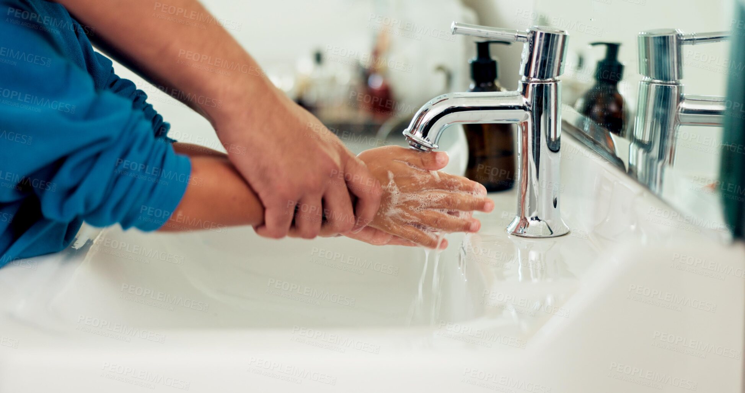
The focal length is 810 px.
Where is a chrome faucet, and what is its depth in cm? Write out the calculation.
Location: (517, 112)
Opposite edges: (493, 28), (538, 235)
Apparent size = √((538 - 493)² + (235 - 28)²) = 212 px
Actual size ≈ 17.9 cm
Distance from the camera = focal length · actual size / apparent size = 810 · 17.9 / 212 = 68.4 cm
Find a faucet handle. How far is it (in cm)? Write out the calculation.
Location: (533, 50)
Opposite edges: (453, 23), (563, 59)
Apparent size = √((563 - 453)² + (59 - 23)²) = 116 px
Actual size ≈ 9.6 cm
Distance from the camera = focal length · actual size / apparent size = 810 · 9.6 / 116 = 67.0 cm
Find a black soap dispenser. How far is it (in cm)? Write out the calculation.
Location: (489, 135)
Opposite edges: (483, 41), (493, 190)
Apparent size = √((493 - 483)² + (190 - 41)²) = 149 px
Actual size ≈ 16.9 cm
Distance from the camera = focal length · actual size / apparent size = 810 · 16.9 / 149 = 91.9 cm
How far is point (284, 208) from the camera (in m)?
0.659
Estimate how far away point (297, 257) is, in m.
0.895
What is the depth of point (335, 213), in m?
0.688
